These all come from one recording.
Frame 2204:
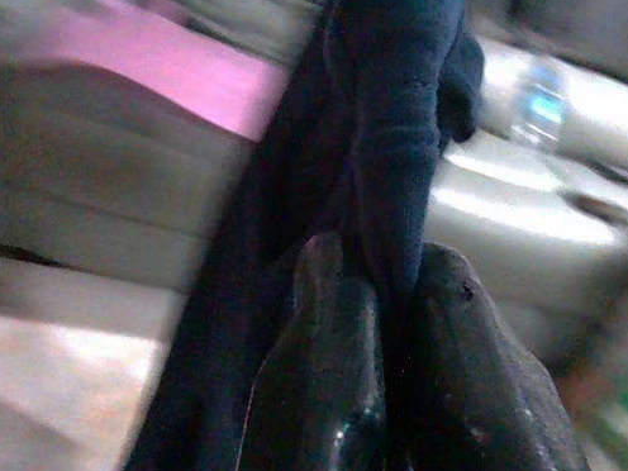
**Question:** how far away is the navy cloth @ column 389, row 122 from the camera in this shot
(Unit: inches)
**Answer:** approximately 3.1 inches

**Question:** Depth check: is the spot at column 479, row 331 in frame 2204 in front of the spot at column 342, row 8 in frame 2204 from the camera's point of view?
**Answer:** yes

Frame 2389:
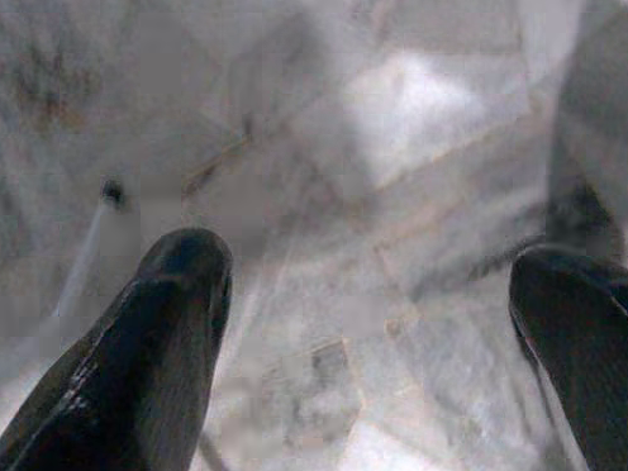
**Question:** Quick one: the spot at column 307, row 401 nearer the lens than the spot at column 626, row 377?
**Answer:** no

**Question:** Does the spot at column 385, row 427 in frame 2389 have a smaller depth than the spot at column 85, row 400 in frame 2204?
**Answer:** yes

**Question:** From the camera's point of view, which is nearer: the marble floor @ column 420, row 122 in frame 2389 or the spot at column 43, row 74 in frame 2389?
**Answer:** the marble floor @ column 420, row 122 in frame 2389

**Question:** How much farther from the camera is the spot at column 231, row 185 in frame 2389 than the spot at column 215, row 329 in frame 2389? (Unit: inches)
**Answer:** approximately 25.5 inches

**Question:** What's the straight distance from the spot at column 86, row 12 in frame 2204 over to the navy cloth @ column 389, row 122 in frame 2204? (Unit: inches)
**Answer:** approximately 37.9 inches

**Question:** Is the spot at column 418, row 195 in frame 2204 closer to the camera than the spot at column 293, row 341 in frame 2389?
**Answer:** yes

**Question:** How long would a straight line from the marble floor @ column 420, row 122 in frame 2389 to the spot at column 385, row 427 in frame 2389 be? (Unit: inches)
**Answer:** approximately 16.0 inches

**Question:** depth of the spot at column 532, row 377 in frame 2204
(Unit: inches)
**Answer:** approximately 2.3 inches

